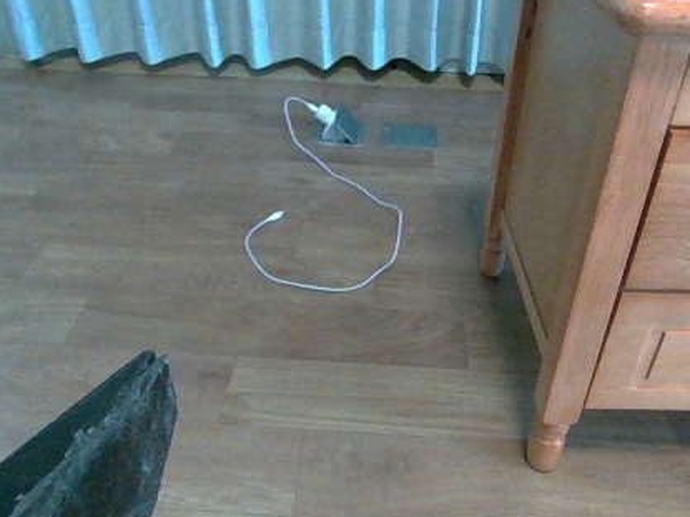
Find the depth of pixel (554, 117). Roughly is fine. Tell me briefly. Its depth is about 64cm.
What depth would a depth sensor at the camera report for pixel (363, 366)? Roughly is fine. Tell me briefly. Its depth is about 87cm.
I'd like the distance from the camera to pixel (537, 481). Roughly is fine. Tell me briefly. Maybe 71cm.
